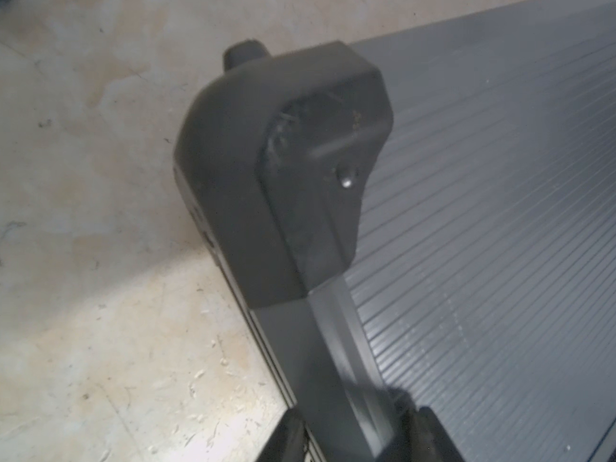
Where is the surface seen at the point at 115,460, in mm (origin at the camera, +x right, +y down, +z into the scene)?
(-81, 92, 148)

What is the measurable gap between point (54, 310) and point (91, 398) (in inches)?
1.48

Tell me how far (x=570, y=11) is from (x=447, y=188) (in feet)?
0.337

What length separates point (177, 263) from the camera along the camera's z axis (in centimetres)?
15.2

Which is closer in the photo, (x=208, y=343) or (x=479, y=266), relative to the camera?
(x=479, y=266)

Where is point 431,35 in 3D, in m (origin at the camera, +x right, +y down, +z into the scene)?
(0.039, -0.057, 0.094)

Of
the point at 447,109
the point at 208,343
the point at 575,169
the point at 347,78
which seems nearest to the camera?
the point at 347,78

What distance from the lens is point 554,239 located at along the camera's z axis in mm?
118

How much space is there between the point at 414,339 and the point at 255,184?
6.2 cm

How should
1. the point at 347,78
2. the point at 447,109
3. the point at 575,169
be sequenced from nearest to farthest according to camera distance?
the point at 347,78
the point at 447,109
the point at 575,169

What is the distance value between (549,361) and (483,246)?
5.9 cm

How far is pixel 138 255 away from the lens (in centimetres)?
14.6

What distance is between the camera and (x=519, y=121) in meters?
0.109

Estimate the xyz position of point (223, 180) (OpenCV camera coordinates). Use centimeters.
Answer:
(-1.6, -0.9, 6.6)

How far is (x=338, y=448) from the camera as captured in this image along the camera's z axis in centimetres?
8.3

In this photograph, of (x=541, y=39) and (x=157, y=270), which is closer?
(x=541, y=39)

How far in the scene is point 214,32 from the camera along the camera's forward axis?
15.1 cm

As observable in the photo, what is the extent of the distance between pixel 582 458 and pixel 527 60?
0.523 feet

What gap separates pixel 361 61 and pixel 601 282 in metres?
0.148

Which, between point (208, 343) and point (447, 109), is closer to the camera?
point (447, 109)

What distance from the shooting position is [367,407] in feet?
0.259

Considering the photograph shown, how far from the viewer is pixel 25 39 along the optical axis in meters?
0.126

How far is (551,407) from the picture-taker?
0.119 metres
